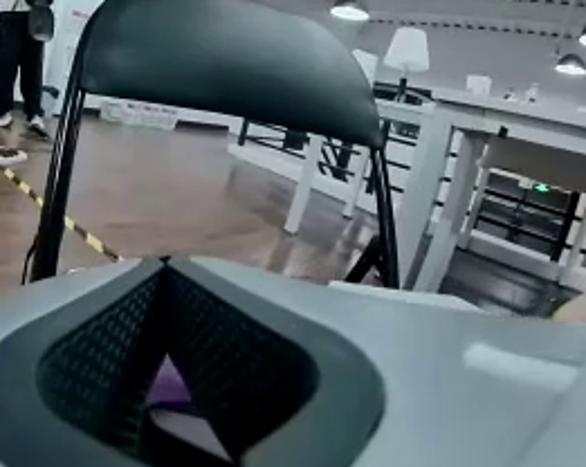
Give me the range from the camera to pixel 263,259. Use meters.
1.495 m
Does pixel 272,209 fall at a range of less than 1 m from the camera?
no
